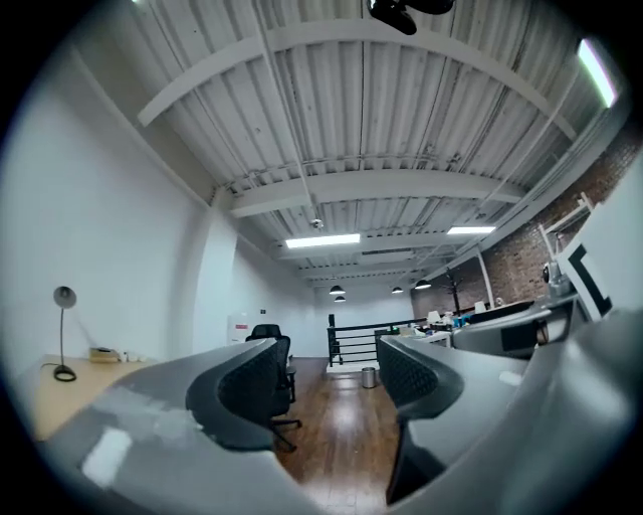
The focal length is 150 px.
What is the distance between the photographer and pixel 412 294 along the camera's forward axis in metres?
5.09

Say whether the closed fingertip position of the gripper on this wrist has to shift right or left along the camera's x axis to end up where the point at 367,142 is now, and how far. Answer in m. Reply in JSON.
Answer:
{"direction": "right", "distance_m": 0.459}

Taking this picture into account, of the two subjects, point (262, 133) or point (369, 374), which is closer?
point (262, 133)

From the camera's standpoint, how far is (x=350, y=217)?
9.282ft

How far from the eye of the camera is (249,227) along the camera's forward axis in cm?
268.4

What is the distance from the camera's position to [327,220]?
2.89m

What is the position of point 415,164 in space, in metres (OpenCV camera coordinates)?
(1.203, -1.337, 1.670)

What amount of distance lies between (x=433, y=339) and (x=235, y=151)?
3.58 meters

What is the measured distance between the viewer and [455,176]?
64.91 inches

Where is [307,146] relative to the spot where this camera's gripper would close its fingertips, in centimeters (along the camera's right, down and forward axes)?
(-21.3, -137.9, 135.9)

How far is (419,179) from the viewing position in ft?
5.50

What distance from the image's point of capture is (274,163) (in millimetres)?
1645

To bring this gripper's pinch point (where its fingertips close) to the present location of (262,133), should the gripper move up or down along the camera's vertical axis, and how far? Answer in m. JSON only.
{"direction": "up", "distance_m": 1.436}

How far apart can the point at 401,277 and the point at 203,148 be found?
577.6 centimetres

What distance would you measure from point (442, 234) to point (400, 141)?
2.94 meters

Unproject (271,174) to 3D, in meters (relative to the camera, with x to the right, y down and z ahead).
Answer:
(-0.722, -1.186, 1.798)

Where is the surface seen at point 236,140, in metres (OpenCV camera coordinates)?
(-0.987, -1.362, 1.268)

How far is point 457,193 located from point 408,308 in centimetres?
428.8

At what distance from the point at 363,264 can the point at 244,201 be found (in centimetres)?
340.1

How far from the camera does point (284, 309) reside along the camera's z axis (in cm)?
408.5

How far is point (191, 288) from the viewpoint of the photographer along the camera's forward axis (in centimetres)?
131.4

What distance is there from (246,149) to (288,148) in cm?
49.5

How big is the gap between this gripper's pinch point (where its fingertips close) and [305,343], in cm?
576.1

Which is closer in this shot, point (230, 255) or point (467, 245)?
point (230, 255)

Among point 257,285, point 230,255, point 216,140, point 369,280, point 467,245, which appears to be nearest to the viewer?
point 216,140

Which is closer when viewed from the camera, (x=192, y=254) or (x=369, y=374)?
(x=192, y=254)

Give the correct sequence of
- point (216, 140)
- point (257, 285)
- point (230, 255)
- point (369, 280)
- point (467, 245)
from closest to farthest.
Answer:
point (216, 140)
point (230, 255)
point (257, 285)
point (467, 245)
point (369, 280)
